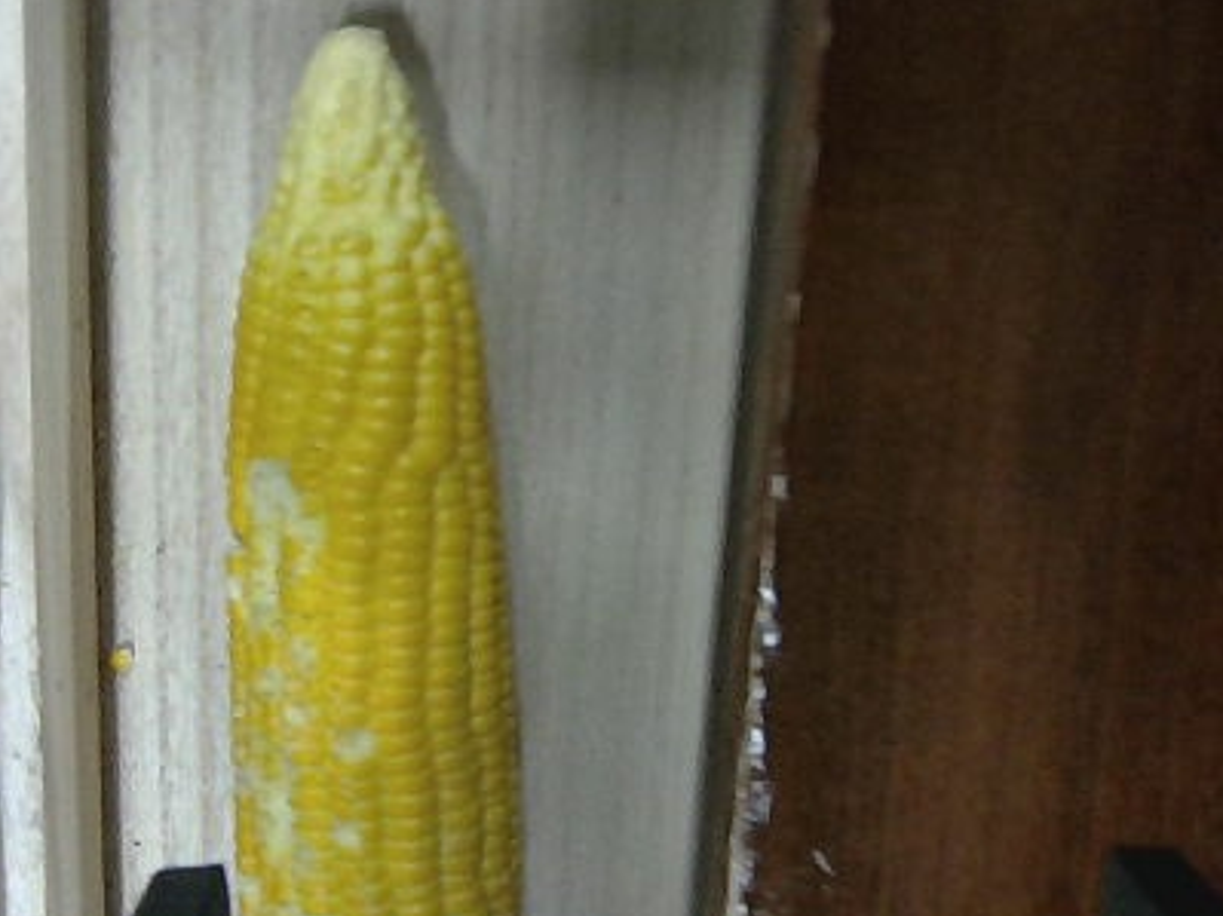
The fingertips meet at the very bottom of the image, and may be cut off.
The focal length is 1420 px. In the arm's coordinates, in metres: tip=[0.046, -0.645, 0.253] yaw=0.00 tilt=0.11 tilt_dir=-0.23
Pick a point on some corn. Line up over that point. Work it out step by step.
Corn: pixel (369, 654)
Where the gripper would land: (542, 583)
Gap right in the picture: about -0.034 m
Gap up in the picture: about 0.003 m
Picture right, in the arm's axes = (cos(yaw), sin(yaw)) = (cos(0.00), sin(0.00)) = (1.000, 0.000)
Picture up, in the arm's axes = (-sin(yaw), cos(yaw)) = (0.000, 1.000)
Move = gap right * picture right + gap up * picture up = -0.034 * (1.000, 0.000) + 0.003 * (0.000, 1.000) = (-0.034, 0.003) m
Target = tip + move = (0.046, -0.645) + (-0.034, 0.003) = (0.012, -0.642) m
Distance to move = sqrt((-0.034)^2 + 0.003^2) = 0.034 m
Lined up to begin with (within 0.02 m)? 0.034 >= 0.02, so no
